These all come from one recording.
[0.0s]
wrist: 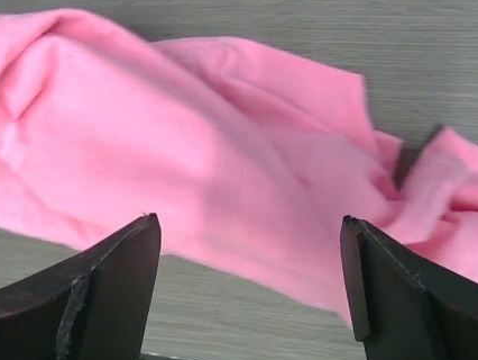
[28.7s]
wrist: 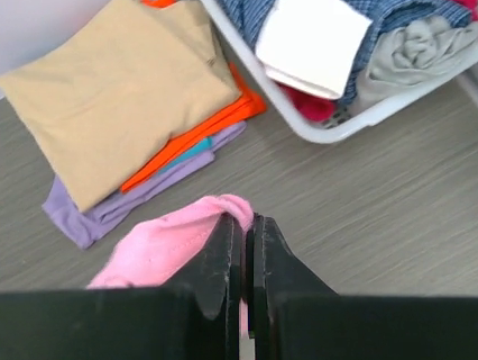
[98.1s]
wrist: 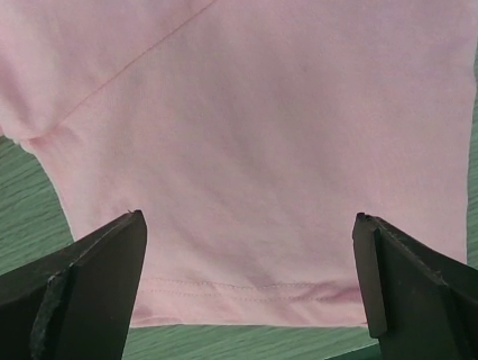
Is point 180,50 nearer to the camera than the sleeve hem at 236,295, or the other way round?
Looks like point 180,50.
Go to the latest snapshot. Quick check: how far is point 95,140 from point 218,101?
They're about 6.0cm apart.
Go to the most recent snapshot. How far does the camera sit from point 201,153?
Its depth is about 19.8cm.
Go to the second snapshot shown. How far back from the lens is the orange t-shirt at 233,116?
Depth: 53.3cm.
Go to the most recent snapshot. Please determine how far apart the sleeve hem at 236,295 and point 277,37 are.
They're about 12.2cm apart.
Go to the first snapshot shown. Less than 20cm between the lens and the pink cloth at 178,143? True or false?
False
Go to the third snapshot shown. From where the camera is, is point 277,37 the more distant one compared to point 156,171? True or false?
False
